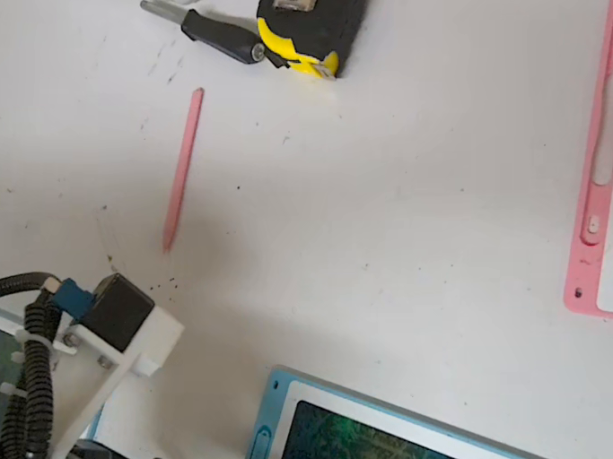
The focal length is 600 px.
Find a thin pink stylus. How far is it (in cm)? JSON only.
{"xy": [188, 142], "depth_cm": 44.6}
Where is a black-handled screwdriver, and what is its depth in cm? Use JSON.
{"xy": [236, 40], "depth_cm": 43.0}
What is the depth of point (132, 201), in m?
0.462
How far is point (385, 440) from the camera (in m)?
0.331
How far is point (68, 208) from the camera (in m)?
0.493
